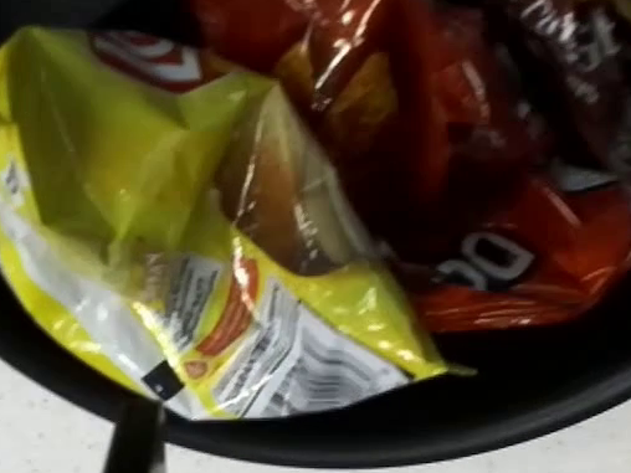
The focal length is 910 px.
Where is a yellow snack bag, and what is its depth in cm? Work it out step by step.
Position in the image: (177, 236)
Opposite edges: (59, 30), (279, 416)
Size in the image = sqrt((279 - 59)^2 + (416 - 30)^2) = 444 px
True size: about 10.8 cm
Distance = focal length * true size / size in the image = 910 * 10.8 / 444 = 22.1 cm
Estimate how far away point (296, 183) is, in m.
0.22
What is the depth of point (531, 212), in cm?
25.0
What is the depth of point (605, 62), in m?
0.21
